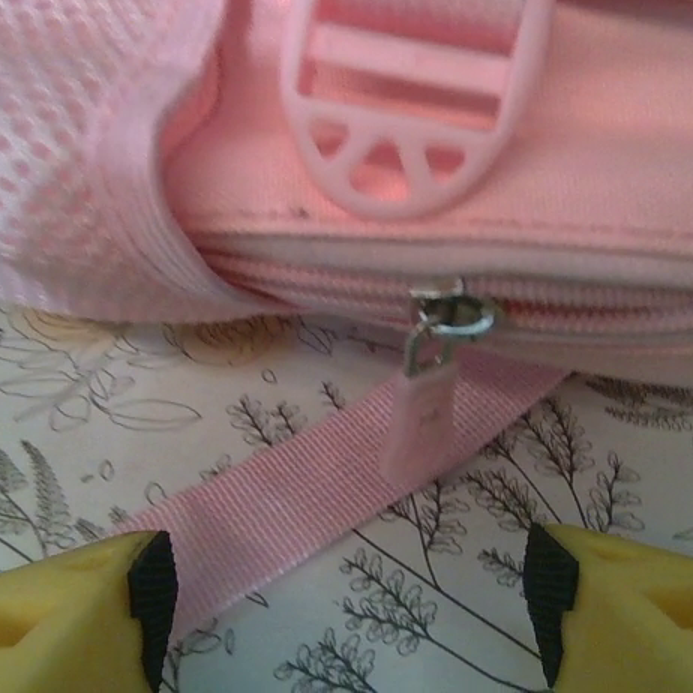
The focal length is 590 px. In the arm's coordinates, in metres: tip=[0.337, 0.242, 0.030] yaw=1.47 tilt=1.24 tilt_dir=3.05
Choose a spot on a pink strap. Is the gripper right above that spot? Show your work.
Pink strap: pixel (294, 498)
Spot straight below the gripper: (351, 593)
Gap right in the image ≈ -0.011 m
Gap up in the image ≈ 0.019 m
Image right, in the arm's axes = (cos(yaw), sin(yaw)) = (cos(1.47), sin(1.47)) = (0.101, 0.995)
Image up, in the arm's axes = (-sin(yaw), cos(yaw)) = (-0.995, 0.101)
Move = gap right × image right + gap up × image up = -0.011 × (0.101, 0.995) + 0.019 × (-0.995, 0.101) = (-0.020, -0.009) m
Goal = tip + move = (0.337, 0.242) + (-0.020, -0.009) = (0.317, 0.233) m
Distance to move = √((-0.020)² + (-0.009)²) = 0.022 m
Lined up (within 0.02 m)? 0.022 ≥ 0.02, so no
